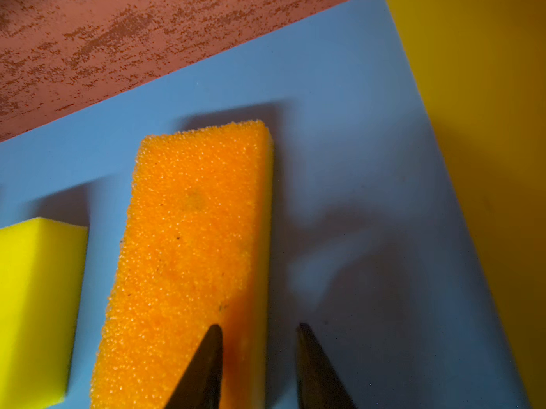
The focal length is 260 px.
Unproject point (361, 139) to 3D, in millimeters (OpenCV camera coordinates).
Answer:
(40, -28, 122)

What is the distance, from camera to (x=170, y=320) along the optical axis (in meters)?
0.101

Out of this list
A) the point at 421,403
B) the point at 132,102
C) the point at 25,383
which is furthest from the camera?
the point at 132,102

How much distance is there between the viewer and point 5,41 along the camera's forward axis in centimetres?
24.7

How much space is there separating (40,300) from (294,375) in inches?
4.98

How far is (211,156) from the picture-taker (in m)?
0.117

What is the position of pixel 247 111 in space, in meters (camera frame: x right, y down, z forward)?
(-0.015, -0.049, 0.146)

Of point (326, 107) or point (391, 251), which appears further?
point (326, 107)

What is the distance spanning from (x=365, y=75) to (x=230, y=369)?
134 mm

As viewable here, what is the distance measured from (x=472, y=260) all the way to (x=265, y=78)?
0.125m

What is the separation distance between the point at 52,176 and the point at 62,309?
0.103 m

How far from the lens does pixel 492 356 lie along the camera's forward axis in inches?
3.59

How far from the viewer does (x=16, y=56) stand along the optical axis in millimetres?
264

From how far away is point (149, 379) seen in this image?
97 millimetres

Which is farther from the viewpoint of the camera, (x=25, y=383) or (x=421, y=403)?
(x=25, y=383)

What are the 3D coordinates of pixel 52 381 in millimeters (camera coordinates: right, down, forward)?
(-108, 81, 125)

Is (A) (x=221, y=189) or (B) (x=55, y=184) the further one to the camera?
(B) (x=55, y=184)

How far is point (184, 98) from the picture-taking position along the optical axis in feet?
0.540

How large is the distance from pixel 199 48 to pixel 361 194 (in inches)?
10.37

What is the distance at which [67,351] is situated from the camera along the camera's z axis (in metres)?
0.133

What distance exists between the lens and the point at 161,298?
0.105 metres

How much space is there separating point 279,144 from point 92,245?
0.410 ft

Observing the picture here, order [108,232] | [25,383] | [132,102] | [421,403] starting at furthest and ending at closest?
[132,102] → [108,232] → [25,383] → [421,403]
